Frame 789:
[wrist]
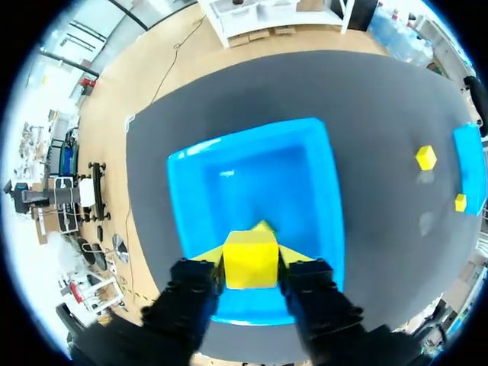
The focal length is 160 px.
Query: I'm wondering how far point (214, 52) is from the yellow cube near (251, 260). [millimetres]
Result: ~1528 mm.
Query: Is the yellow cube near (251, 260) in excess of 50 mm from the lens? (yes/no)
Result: Yes.
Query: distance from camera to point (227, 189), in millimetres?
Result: ~223 mm.
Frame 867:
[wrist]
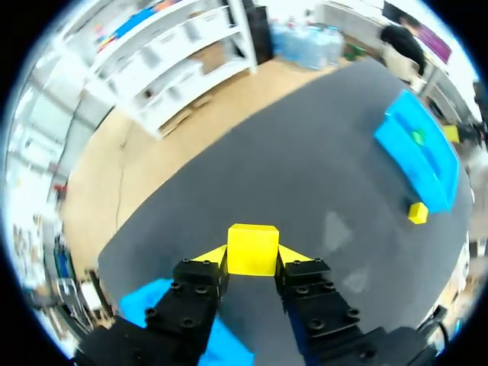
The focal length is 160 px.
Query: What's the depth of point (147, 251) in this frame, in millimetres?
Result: ~257 mm.
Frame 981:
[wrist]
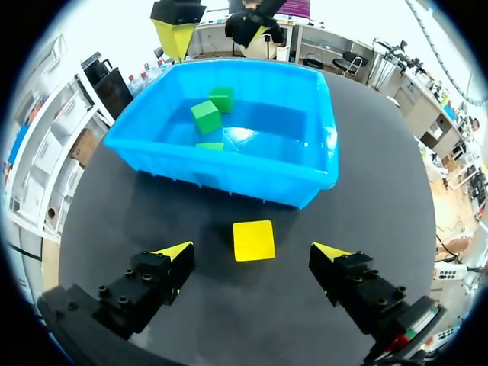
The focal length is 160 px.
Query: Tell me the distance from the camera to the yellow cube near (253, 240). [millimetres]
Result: ~117 mm.
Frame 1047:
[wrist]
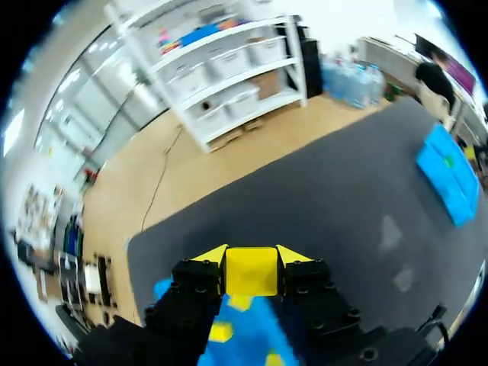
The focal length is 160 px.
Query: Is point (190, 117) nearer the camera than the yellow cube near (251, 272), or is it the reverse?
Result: The yellow cube near (251, 272).
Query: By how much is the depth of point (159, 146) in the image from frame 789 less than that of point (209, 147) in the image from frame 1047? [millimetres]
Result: 1226 mm.
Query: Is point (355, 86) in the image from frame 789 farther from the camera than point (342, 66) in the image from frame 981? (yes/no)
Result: No.
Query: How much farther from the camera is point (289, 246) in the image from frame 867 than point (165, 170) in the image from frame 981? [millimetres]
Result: 78 mm.
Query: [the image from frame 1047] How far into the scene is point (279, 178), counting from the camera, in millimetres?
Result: ~316 mm.
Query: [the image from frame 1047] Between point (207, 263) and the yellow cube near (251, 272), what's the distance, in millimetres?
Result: ~30 mm.
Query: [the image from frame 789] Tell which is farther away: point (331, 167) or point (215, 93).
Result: Point (215, 93).
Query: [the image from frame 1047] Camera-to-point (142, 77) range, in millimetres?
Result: ~1895 mm.
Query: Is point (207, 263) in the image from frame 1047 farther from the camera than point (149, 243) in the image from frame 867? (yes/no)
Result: No.
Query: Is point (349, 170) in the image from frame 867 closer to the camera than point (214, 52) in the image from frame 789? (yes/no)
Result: Yes.
